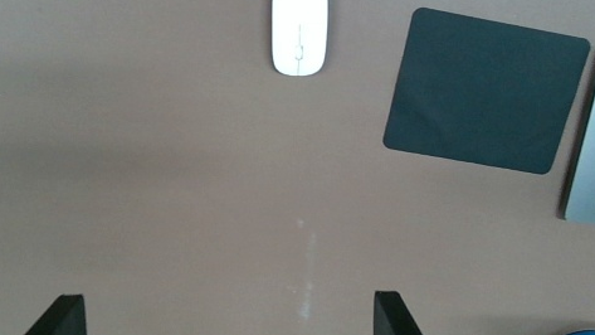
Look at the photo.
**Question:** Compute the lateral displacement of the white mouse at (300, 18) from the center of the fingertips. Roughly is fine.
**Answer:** 49 mm right.

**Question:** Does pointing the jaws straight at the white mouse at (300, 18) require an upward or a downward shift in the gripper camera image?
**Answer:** Up.

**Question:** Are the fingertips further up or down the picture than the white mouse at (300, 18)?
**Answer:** Down.

